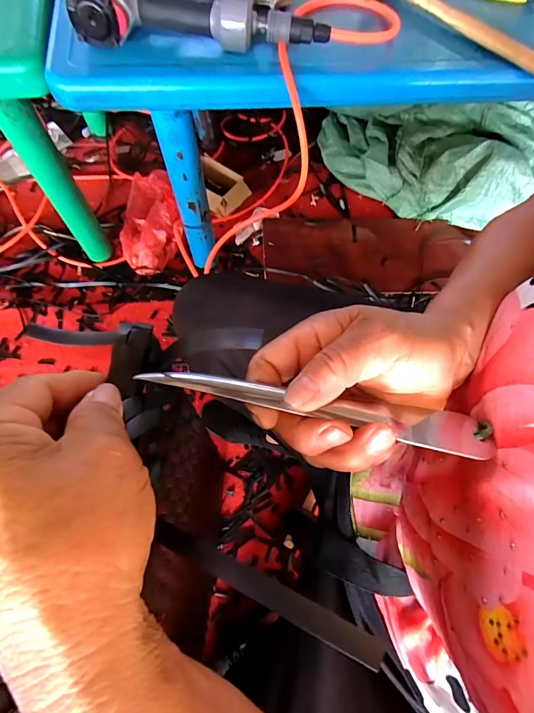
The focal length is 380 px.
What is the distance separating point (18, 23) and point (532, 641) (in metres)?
0.766

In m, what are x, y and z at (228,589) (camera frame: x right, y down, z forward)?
(-0.072, 0.432, 0.698)

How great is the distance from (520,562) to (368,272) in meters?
0.824

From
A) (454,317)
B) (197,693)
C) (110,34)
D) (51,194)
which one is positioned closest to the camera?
(197,693)

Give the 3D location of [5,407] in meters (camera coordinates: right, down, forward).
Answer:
(-0.089, 0.017, 0.128)

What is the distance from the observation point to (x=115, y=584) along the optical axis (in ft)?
0.350

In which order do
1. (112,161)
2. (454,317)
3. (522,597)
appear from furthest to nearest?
(112,161) > (454,317) > (522,597)

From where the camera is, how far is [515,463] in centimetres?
17.8

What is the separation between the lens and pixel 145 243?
88.3cm

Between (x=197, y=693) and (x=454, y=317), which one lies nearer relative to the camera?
(x=197, y=693)

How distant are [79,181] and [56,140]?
14.3 centimetres

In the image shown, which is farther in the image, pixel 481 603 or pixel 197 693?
pixel 481 603

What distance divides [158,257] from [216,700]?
2.873 feet

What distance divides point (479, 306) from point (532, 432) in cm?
7.6

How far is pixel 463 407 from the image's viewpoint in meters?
0.224

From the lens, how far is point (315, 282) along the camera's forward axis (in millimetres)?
904

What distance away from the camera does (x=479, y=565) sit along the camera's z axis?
0.605ft

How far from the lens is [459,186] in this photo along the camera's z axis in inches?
37.13

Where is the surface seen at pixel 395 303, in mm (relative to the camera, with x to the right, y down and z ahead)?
(303, -126, 888)

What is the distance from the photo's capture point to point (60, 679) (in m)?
0.094

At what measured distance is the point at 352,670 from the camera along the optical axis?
0.312 metres

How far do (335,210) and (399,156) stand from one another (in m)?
0.197

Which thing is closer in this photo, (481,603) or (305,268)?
(481,603)
